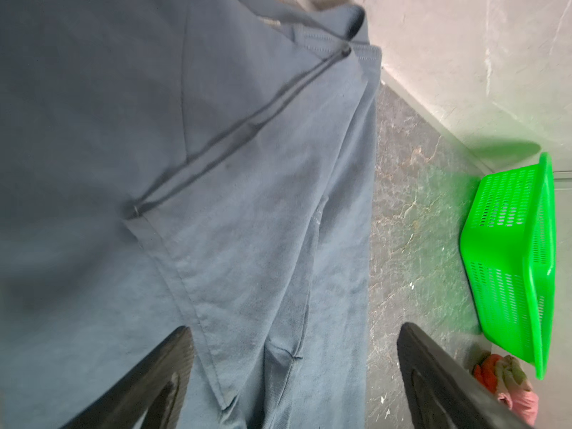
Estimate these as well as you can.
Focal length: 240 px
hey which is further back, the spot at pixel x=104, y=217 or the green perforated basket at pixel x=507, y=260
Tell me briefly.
the green perforated basket at pixel x=507, y=260
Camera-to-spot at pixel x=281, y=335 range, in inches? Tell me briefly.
Estimated at 7.0 inches.
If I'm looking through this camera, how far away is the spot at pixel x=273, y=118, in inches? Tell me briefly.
I'd say 6.2 inches.
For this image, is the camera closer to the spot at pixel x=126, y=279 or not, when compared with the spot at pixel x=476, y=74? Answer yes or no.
yes
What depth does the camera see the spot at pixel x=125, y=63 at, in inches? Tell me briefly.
I'd estimate 4.5 inches.
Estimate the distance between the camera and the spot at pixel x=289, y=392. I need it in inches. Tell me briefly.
About 7.2 inches.
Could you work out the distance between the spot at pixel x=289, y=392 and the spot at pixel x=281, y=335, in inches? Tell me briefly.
1.7 inches or so.
